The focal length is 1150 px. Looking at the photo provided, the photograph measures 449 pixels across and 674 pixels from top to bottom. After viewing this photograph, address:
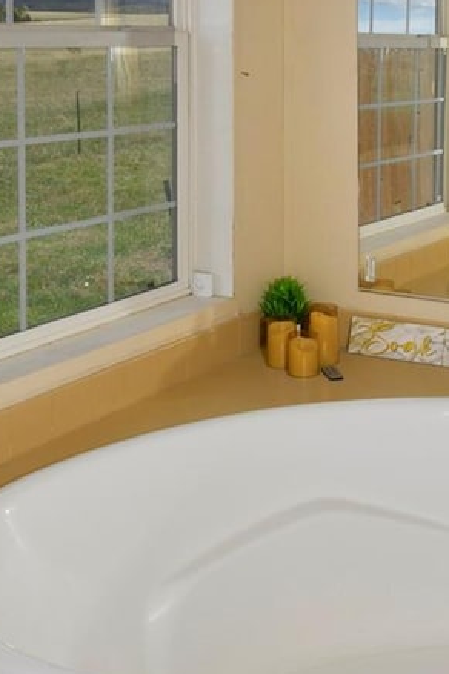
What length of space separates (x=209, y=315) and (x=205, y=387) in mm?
231

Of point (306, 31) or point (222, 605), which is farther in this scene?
point (306, 31)

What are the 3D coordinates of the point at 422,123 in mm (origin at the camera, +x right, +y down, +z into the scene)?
(531, -574, 3060)

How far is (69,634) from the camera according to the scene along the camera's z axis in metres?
2.16

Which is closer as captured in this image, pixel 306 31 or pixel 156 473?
pixel 156 473

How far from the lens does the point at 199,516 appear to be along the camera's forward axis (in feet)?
8.16

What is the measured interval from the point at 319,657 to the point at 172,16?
1.65 meters

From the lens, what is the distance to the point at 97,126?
9.27 feet

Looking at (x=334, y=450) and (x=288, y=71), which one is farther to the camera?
(x=288, y=71)

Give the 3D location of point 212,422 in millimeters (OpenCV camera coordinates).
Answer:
(-24, 188, 2541)

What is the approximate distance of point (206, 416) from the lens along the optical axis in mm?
2758

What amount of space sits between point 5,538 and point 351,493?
893 millimetres

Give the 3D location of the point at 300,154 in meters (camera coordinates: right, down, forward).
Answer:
(0.22, -0.53, 3.31)

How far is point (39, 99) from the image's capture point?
2.64 m

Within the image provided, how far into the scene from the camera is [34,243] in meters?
2.70

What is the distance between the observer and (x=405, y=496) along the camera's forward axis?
2.64 meters

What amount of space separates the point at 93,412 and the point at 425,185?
3.60ft

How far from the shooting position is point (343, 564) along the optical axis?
8.58 feet

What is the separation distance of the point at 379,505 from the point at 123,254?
92 centimetres

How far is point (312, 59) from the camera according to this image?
10.6 feet

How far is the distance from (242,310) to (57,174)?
2.36ft
